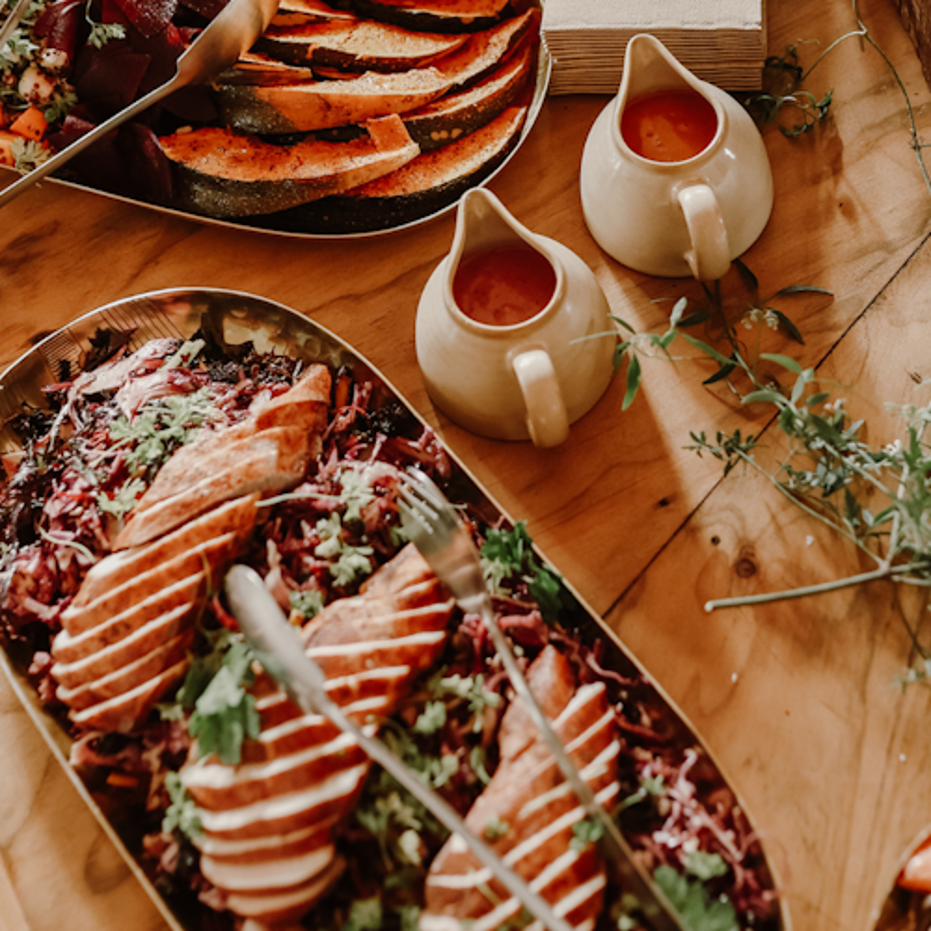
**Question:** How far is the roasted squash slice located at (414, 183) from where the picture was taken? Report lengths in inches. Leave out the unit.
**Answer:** 26.0

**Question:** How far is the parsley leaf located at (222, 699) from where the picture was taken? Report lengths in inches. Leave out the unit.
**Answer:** 20.9

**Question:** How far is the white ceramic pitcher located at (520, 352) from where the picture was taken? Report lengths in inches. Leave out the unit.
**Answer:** 22.6

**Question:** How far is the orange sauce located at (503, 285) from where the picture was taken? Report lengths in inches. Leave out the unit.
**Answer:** 23.7

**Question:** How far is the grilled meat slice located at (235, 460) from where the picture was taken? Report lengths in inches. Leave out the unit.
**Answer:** 23.0

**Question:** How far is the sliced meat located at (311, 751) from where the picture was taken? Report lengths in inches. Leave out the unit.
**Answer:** 20.9

